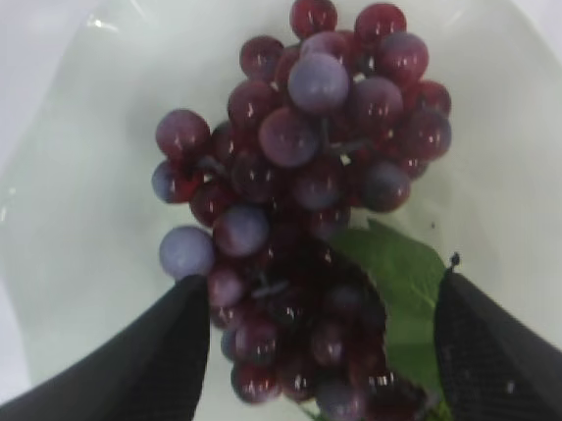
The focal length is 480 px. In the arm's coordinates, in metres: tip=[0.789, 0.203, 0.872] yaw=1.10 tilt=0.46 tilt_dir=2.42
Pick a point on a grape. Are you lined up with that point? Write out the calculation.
Grape: at (305, 187)
Where the gripper would land: (305, 283)
Gap right in the picture ≈ -0.002 m
Gap up in the picture ≈ 0.031 m
Picture right, in the arm's axes = (cos(yaw), sin(yaw)) = (cos(1.10), sin(1.10)) = (0.454, 0.891)
Picture up, in the arm's axes = (-sin(yaw), cos(yaw)) = (-0.891, 0.454)
Move = gap right · picture right + gap up · picture up = -0.002 · (0.454, 0.891) + 0.031 · (-0.891, 0.454) = (-0.029, 0.012) m
New position = tip + move = (0.789, 0.203) + (-0.029, 0.012) = (0.760, 0.215) m
Length of the move = √((-0.029)² + 0.012²) = 0.031 m
Lined up (within 0.02 m)? 0.031 ≥ 0.02, so no
